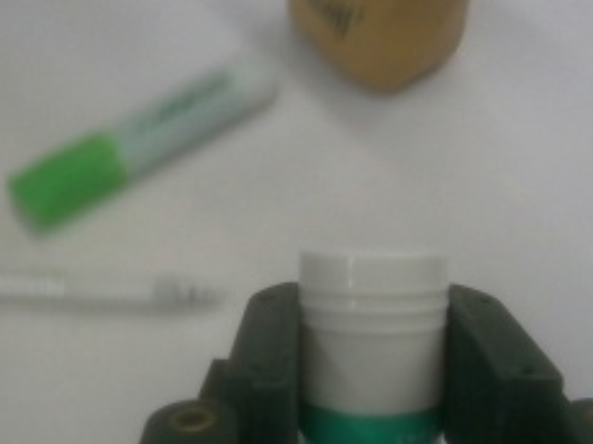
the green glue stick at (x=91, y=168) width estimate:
2.1 centimetres
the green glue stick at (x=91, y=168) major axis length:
11.8 centimetres
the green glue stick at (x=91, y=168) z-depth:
21.3 centimetres
